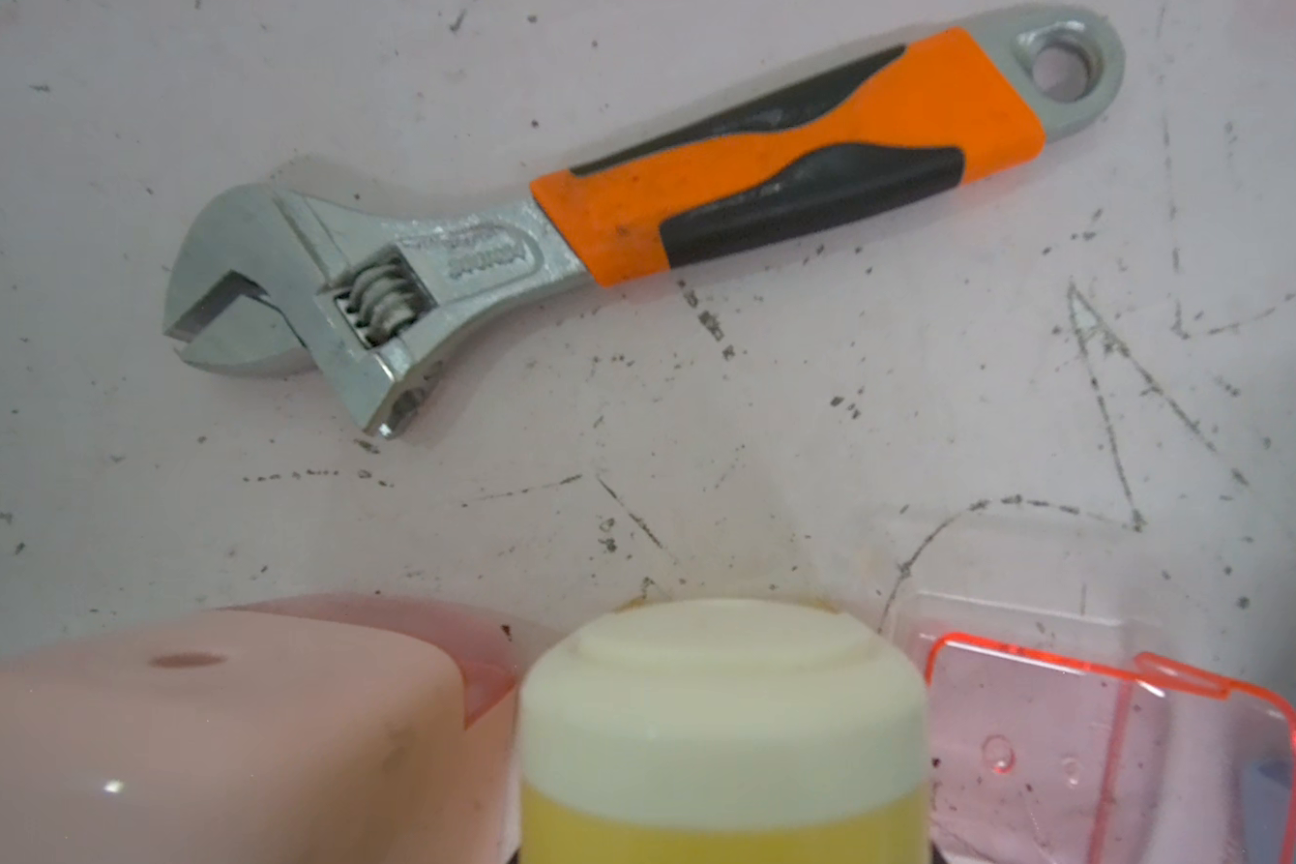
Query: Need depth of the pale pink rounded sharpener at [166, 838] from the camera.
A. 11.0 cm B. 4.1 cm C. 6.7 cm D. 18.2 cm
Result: C
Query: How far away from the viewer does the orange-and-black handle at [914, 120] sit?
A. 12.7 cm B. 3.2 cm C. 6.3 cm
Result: A
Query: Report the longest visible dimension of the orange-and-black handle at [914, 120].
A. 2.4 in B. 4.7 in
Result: B
